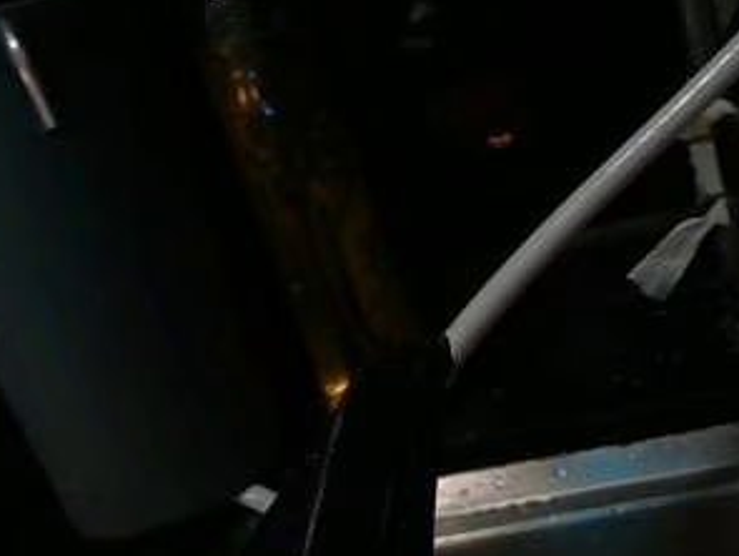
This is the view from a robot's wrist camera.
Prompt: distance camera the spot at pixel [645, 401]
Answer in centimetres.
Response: Roughly 46.5 centimetres.

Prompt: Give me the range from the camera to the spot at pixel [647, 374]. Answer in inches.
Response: Around 19.0 inches.

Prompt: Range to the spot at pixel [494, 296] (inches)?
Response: Roughly 14.4 inches from the viewpoint.

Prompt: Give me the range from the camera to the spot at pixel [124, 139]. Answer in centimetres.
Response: I'd say 45.7 centimetres.

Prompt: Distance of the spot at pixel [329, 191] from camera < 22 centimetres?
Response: No.

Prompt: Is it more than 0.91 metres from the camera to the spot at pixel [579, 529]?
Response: No.

